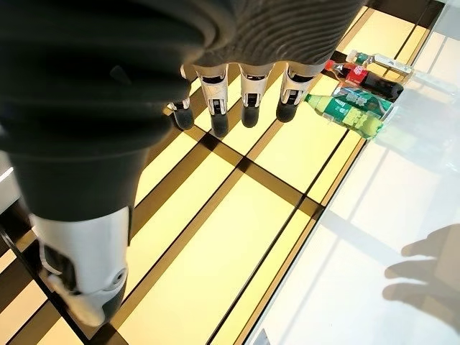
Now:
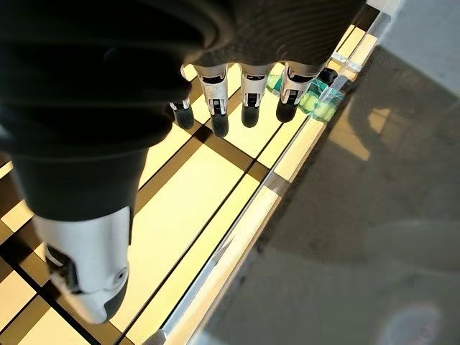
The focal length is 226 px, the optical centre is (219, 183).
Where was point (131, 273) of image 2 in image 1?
[180, 316]
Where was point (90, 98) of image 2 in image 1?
on the gripper
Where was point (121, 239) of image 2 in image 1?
on the gripper
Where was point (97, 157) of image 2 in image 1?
on the gripper
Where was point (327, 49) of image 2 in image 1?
on the gripper
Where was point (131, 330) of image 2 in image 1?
out of view
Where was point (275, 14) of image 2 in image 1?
on the gripper
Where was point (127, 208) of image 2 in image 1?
on the gripper
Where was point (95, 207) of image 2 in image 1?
on the gripper
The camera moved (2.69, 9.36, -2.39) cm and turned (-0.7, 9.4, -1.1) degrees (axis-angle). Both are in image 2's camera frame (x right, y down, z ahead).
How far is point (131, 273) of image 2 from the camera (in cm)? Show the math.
In image 1: (180, 316)
Lens distortion: small
With the camera's turn undone = (180, 316) rotated by (0.7, -9.4, 1.1) degrees = (138, 317)
Disparity in y = 317 - 273 = 44 px
Pixels from centre = 317 - 183 = 134 px
Depth = (focal length * move down - pixels from centre * move ahead) / disparity = (226 * 9.36 - 134 * (-2.39)) / 44 = (2115.36 - (-320.26)) / 44 = 2435.62 / 44 = 55.4 cm
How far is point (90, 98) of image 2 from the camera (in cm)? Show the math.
In image 1: it moves with the camera, so can't triangulate
Depth by eye ~ 4.2 cm
